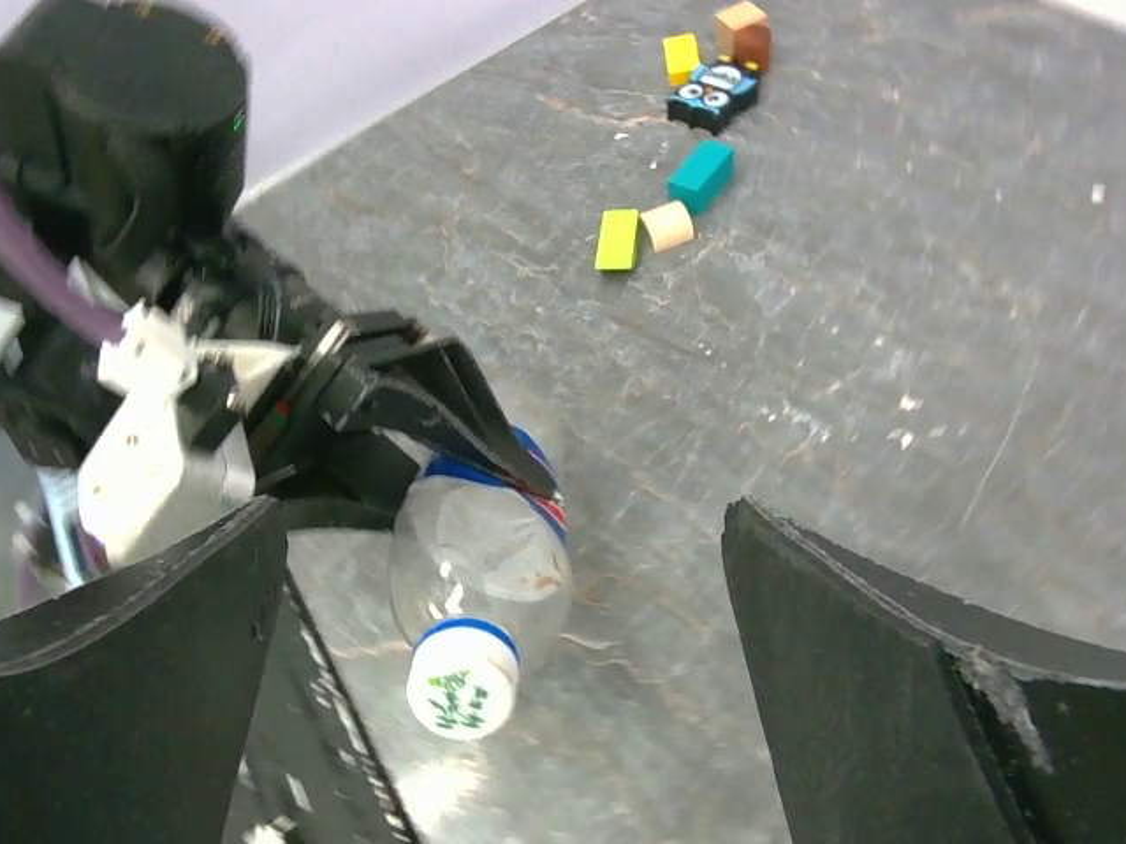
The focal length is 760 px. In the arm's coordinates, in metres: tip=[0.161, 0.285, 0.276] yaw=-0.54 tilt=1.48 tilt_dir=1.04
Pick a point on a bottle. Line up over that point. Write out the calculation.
Bottle: pixel (481, 575)
Spot straight below the gripper: (611, 761)
Offset right in the picture ≈ -0.025 m
Offset up in the picture ≈ 0.027 m
Picture right, in the arm's axes = (cos(yaw), sin(yaw)) = (cos(-0.54), sin(-0.54)) = (0.858, -0.514)
Picture up, in the arm's axes = (-sin(yaw), cos(yaw)) = (0.514, 0.858)
Move = offset right · picture right + offset up · picture up = -0.025 · (0.858, -0.514) + 0.027 · (0.514, 0.858) = (-0.008, 0.036) m
Target = tip + move = (0.161, 0.285) + (-0.008, 0.036) = (0.153, 0.321) m
Length of the move = √((-0.008)² + 0.036²) = 0.037 m
Lined up already (within 0.02 m)? 0.037 ≥ 0.02, so no
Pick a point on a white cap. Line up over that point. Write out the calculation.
White cap: pixel (467, 663)
Spot straight below the gripper: (611, 761)
Offset right in the picture ≈ -0.023 m
Offset up in the picture ≈ -0.009 m (measured parallel to the ground, though from here the point appears above the landing spot)
Picture right, in the arm's axes = (cos(yaw), sin(yaw)) = (cos(-0.54), sin(-0.54)) = (0.858, -0.514)
Picture up, in the arm's axes = (-sin(yaw), cos(yaw)) = (0.514, 0.858)
Move = offset right · picture right + offset up · picture up = -0.023 · (0.858, -0.514) + (-0.009) · (0.514, 0.858) = (-0.024, 0.004) m
Target = tip + move = (0.161, 0.285) + (-0.024, 0.004) = (0.137, 0.289) m
Length of the move = √((-0.024)² + 0.004²) = 0.024 m
Lined up already (within 0.02 m)? 0.024 ≥ 0.02, so no
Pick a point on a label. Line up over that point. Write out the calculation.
Label: pixel (446, 466)
Spot straight below the gripper: (611, 761)
Offset right in the picture ≈ -0.046 m
Offset up in the picture ≈ 0.084 m
Picture right, in the arm's axes = (cos(yaw), sin(yaw)) = (cos(-0.54), sin(-0.54)) = (0.858, -0.514)
Picture up, in the arm's axes = (-sin(yaw), cos(yaw)) = (0.514, 0.858)
Move = offset right · picture right + offset up · picture up = -0.046 · (0.858, -0.514) + 0.084 · (0.514, 0.858) = (0.004, 0.096) m
Target = tip + move = (0.161, 0.285) + (0.004, 0.096) = (0.165, 0.381) m
Length of the move = √(0.004² + 0.096²) = 0.096 m
Lined up already (within 0.02 m)? 0.096 ≥ 0.02, so no
